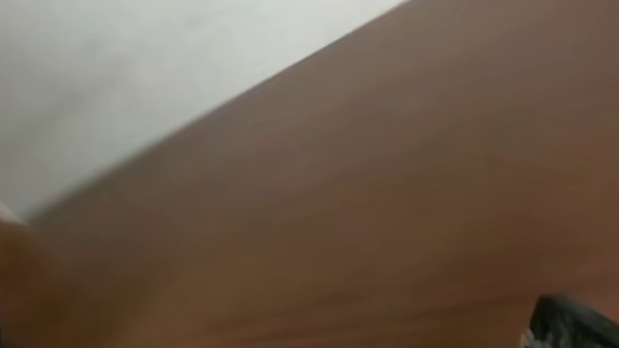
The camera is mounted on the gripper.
Q: So how far away from us is pixel 17,207 in this picture? [millimetres]
A: 1041 mm.
Q: what depth is pixel 219,56 at
[millimetres]
A: 704 mm.
Q: Please report the distance between the lens and pixel 520,180. [millimetres]
A: 330 mm.
